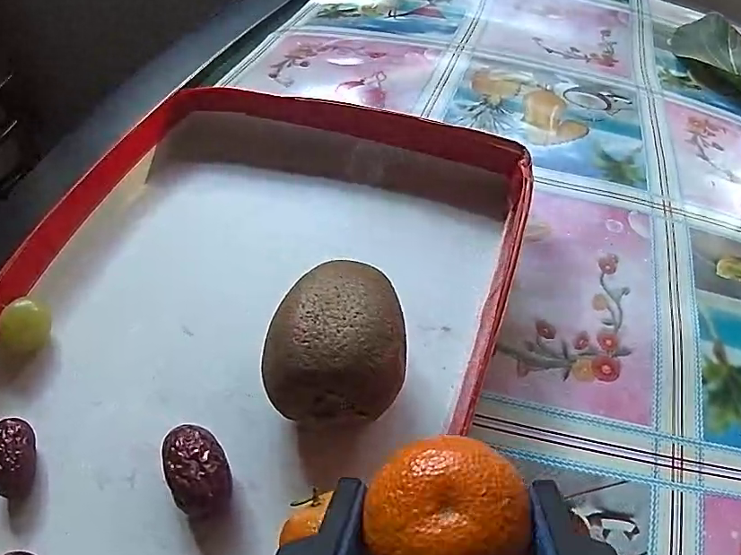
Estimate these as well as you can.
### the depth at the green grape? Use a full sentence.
Looking through the camera, the green grape is about 17.9cm away.

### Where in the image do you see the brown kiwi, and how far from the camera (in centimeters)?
column 335, row 340, 16.1cm

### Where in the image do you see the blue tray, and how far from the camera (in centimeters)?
I can't spot any blue tray.

